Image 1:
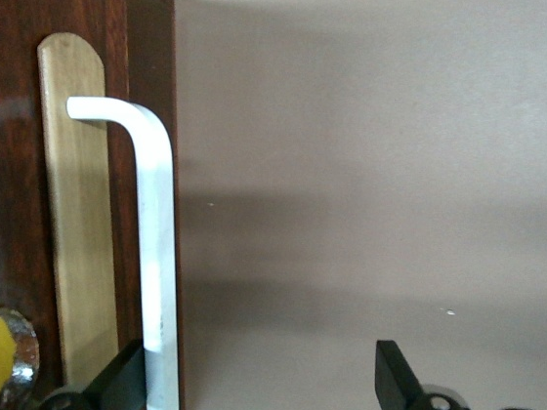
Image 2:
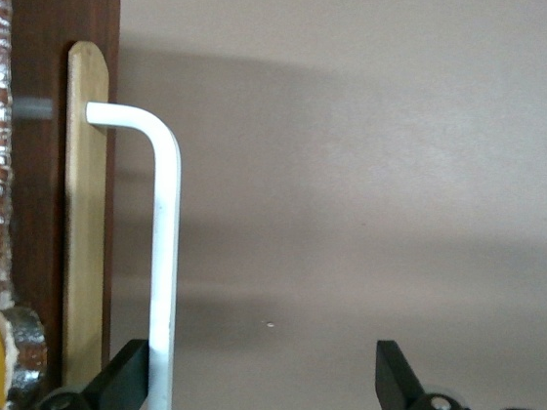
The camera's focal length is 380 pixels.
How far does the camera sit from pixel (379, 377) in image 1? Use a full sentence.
The image puts pixel (379, 377) in image 1 at a depth of 0.141 meters.
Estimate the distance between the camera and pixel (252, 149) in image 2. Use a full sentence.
Seen from the camera, pixel (252, 149) in image 2 lies at a depth of 0.286 meters.
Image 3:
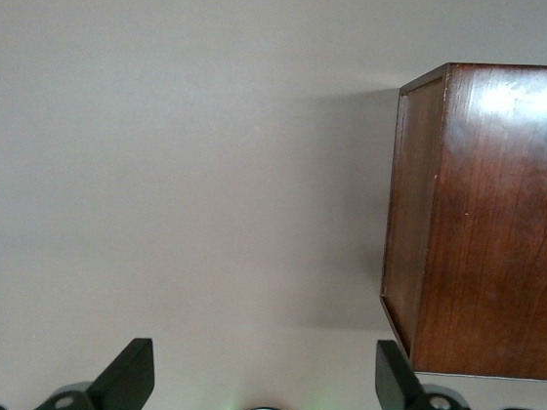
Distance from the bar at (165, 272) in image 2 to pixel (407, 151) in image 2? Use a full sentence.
The distance separating pixel (407, 151) in image 2 and the bar at (165, 272) in image 2 is roughly 0.218 meters.
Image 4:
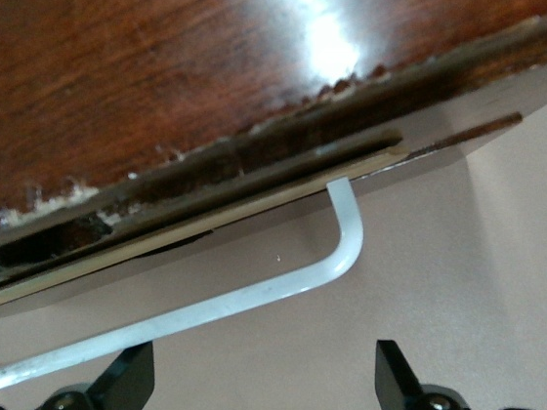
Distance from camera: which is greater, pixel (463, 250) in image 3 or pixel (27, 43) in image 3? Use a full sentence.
Of pixel (463, 250) in image 3 and pixel (27, 43) in image 3, the camera is farther from pixel (27, 43) in image 3.
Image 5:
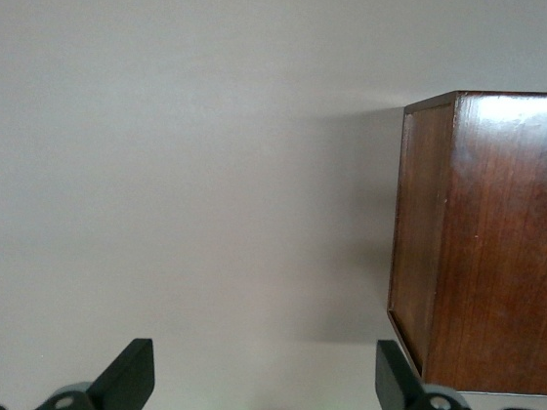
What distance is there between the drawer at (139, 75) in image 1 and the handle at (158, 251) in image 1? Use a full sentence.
In the real scene, the drawer at (139, 75) in image 1 and the handle at (158, 251) in image 1 are separated by 0.131 meters, point to point.
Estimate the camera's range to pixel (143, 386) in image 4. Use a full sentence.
The estimated depth of pixel (143, 386) in image 4 from the camera is 0.142 meters.
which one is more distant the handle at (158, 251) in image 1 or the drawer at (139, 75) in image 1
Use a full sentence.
In terms of distance to the camera, between the handle at (158, 251) in image 1 and the drawer at (139, 75) in image 1 the larger belongs to the drawer.
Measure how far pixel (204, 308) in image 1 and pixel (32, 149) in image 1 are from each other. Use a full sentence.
The segment joining pixel (204, 308) in image 1 and pixel (32, 149) in image 1 has a length of 0.198 meters.
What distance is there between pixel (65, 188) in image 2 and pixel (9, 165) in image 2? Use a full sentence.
The vector from pixel (65, 188) in image 2 to pixel (9, 165) in image 2 has a length of 0.029 meters.
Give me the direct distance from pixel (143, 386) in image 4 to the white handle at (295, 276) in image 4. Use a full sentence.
As the crow flies, pixel (143, 386) in image 4 to the white handle at (295, 276) in image 4 is 0.076 meters.
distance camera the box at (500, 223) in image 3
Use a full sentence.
The box at (500, 223) in image 3 lies at roughly 0.389 meters from the camera.
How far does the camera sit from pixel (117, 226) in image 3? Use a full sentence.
By my estimate, pixel (117, 226) in image 3 is 0.655 meters from the camera.
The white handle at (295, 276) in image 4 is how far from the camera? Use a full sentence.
The white handle at (295, 276) in image 4 appears at a camera distance of 0.119 meters.
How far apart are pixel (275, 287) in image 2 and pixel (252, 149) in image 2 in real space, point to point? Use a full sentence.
The direct distance between pixel (275, 287) in image 2 and pixel (252, 149) in image 2 works out to 0.107 meters.
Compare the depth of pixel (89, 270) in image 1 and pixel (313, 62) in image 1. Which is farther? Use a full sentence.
Ranking pixel (89, 270) in image 1 and pixel (313, 62) in image 1 by depth, the farther comes out as pixel (313, 62) in image 1.
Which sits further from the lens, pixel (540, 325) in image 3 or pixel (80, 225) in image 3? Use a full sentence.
From the camera's viewpoint, the farther of pixel (80, 225) in image 3 and pixel (540, 325) in image 3 is pixel (80, 225) in image 3.
